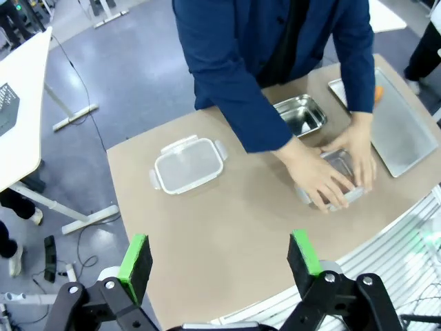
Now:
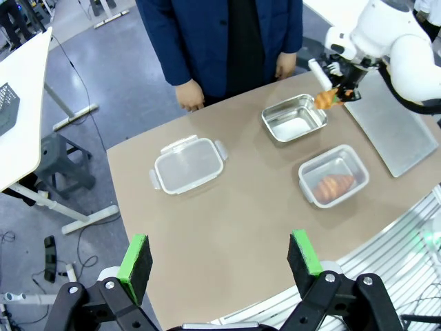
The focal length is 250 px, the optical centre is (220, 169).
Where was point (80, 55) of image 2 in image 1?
[80, 55]
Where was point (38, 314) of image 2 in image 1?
[38, 314]
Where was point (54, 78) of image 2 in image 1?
[53, 78]
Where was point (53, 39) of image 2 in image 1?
[53, 39]
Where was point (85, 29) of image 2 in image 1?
[85, 29]
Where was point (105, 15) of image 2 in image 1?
[105, 15]
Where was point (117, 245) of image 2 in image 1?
[117, 245]
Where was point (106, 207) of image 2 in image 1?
[106, 207]
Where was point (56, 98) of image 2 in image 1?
[56, 98]
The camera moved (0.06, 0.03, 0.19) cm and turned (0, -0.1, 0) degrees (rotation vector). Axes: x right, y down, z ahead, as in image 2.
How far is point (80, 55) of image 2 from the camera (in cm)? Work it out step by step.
Match in image 1: (80, 55)
Lens distortion: too large to triangulate
Estimated depth ≈ 237.0 cm
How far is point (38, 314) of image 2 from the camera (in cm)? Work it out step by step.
Match in image 1: (38, 314)
Lens distortion: too large to triangulate
Estimated depth ≈ 131.3 cm
